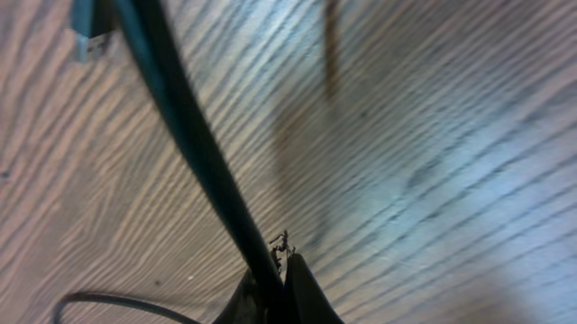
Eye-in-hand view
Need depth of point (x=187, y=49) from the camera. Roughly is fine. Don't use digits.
One hundred thirteen millimetres.
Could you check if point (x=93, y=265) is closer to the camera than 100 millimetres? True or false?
False.
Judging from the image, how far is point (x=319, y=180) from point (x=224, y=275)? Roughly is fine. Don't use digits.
Ninety millimetres.
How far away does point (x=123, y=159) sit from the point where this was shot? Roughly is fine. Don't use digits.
One hundred forty-five millimetres.
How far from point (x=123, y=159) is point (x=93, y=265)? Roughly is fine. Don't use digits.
Ninety-eight millimetres.
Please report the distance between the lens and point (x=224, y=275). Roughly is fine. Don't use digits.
One hundred seventy-two millimetres.
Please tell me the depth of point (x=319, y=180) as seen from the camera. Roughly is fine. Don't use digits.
One hundred twenty-nine millimetres.
